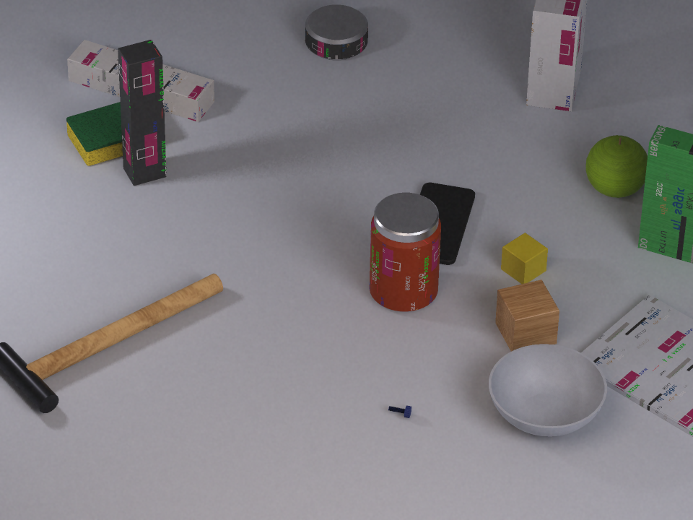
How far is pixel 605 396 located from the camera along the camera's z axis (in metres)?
3.582

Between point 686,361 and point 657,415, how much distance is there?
93mm

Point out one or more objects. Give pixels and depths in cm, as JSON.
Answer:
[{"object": "box", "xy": [177, 83], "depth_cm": 400.7}, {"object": "bolt", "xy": [404, 411], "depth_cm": 360.7}]

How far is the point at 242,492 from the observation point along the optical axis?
352.4 cm

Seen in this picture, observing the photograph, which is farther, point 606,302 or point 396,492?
point 606,302

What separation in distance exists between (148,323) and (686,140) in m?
0.692

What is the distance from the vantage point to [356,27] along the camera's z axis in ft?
13.466

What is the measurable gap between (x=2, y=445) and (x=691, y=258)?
35.24 inches

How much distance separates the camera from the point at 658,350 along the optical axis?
12.114ft

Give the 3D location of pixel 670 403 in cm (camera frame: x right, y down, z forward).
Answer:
(38.5, 17.0, 362.7)

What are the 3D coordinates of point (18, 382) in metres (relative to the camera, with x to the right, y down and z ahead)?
(-0.390, 0.145, 3.624)

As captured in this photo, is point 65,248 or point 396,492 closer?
point 396,492

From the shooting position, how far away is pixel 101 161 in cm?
394.3

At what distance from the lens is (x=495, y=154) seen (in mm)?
3969

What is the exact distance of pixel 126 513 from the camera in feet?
11.473

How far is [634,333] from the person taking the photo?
3.714 m

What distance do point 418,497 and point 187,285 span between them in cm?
45.0

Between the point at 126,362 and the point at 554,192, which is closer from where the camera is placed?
the point at 126,362
